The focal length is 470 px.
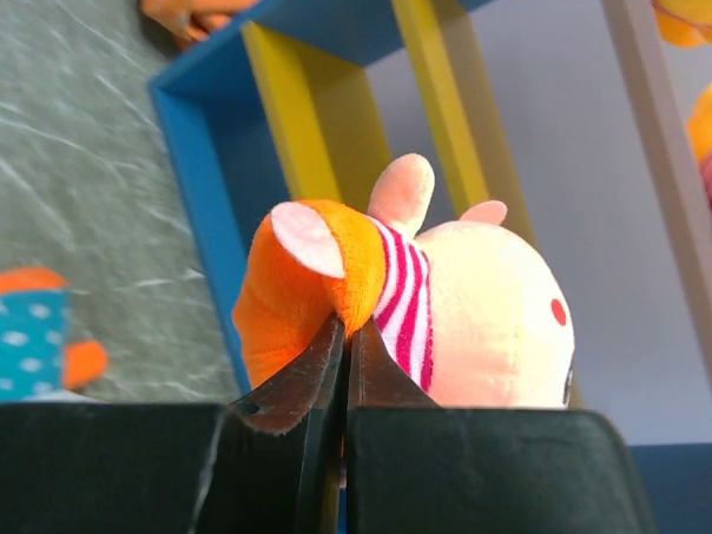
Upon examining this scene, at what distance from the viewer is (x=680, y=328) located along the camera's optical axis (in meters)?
0.50

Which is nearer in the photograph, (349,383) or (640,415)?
(349,383)

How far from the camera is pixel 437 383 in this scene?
0.17 m

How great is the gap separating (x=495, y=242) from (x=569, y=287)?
1.342 ft

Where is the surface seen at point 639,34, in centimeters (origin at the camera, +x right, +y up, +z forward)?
(16.1, 13.2, 25.6)

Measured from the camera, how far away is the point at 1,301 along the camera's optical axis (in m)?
0.25

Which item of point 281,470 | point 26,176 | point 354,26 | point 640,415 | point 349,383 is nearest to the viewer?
point 281,470

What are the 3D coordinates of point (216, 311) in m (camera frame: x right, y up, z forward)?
(-0.138, -0.044, 0.463)

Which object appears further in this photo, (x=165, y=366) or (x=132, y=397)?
(x=165, y=366)

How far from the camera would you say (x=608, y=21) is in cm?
27.5

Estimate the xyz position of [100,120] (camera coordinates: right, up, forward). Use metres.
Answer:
(-0.224, 0.129, 0.409)

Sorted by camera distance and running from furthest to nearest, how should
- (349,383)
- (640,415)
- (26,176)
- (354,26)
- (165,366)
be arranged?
(640,415) > (354,26) > (165,366) > (26,176) > (349,383)

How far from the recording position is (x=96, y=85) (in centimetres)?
41.2

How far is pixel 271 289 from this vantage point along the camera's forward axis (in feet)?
0.47

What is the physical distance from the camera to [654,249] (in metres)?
0.50

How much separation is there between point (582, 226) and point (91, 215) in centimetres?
50.6

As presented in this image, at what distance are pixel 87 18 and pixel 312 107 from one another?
0.22 m

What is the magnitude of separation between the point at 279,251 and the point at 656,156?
25.1 centimetres

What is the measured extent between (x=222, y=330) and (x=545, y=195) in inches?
15.77

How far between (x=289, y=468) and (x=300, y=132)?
38.4cm

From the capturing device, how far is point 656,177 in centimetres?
27.5

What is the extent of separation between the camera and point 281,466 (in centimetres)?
4.8
